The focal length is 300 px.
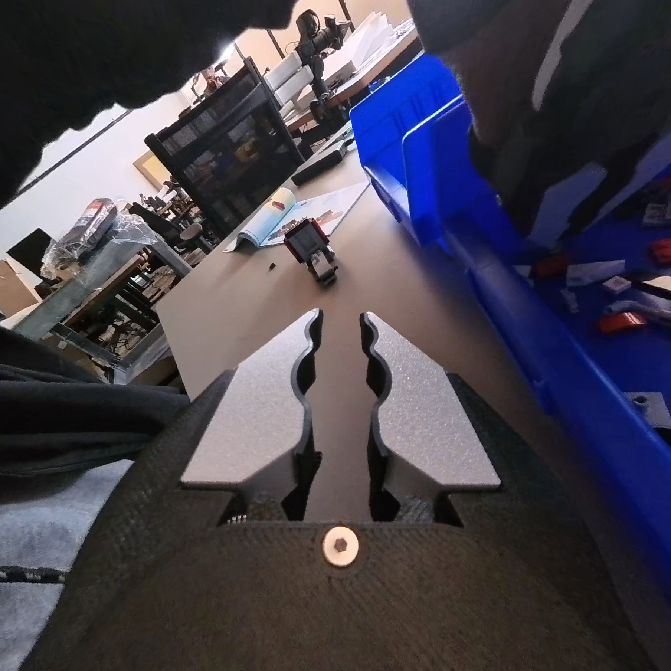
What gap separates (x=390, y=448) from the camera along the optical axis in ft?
0.231

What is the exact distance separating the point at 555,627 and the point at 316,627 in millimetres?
34

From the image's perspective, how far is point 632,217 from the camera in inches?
6.91

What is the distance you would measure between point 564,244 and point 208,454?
0.231m

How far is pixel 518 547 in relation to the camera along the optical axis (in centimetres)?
5.3

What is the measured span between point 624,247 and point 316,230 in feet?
0.891

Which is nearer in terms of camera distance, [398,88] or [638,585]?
[638,585]

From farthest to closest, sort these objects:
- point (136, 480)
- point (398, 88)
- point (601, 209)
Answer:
point (398, 88) → point (601, 209) → point (136, 480)

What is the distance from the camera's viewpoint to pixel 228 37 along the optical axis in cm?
17.2

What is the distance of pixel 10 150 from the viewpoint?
18.2 centimetres

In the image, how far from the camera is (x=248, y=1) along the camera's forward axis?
15.4 cm

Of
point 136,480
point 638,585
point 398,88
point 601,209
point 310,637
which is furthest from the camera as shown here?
point 398,88

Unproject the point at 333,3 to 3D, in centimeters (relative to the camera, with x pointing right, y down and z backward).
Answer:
(-1.6, -394.0, -363.9)

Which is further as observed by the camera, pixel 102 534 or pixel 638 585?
pixel 638 585

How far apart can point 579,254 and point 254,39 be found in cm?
547.9

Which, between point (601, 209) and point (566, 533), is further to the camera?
point (601, 209)

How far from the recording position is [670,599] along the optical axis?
69mm

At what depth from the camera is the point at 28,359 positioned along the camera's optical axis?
0.238m

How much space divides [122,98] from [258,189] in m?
1.125

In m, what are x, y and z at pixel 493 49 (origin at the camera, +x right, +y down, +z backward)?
(0.051, -0.092, -0.097)

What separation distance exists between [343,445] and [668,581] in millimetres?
145

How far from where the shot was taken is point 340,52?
1478mm

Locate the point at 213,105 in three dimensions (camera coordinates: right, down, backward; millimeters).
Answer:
(-387, -731, -980)
